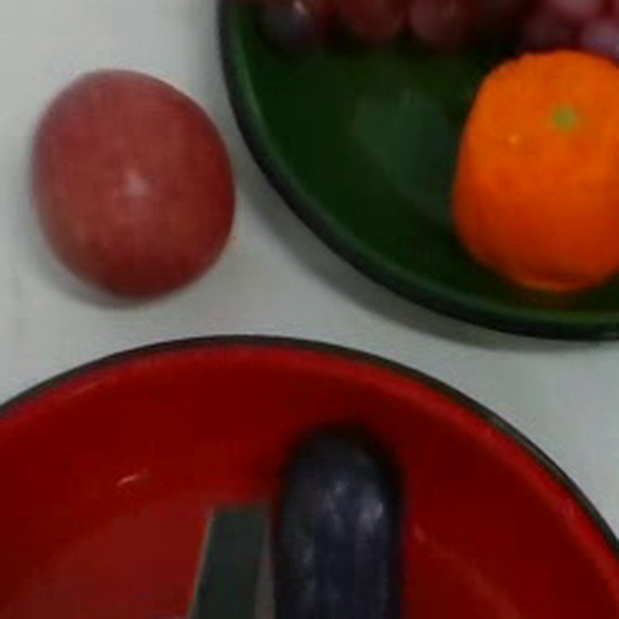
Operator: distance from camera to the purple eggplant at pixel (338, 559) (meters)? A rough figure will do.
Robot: 0.39
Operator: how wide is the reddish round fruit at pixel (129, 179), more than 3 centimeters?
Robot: Yes
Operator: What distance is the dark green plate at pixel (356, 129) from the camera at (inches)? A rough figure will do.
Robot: 19
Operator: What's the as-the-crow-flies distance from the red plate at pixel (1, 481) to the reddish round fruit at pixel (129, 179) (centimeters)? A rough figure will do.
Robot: 9
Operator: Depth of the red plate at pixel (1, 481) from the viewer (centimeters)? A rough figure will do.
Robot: 43
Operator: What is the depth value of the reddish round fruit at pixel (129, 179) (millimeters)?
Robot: 417
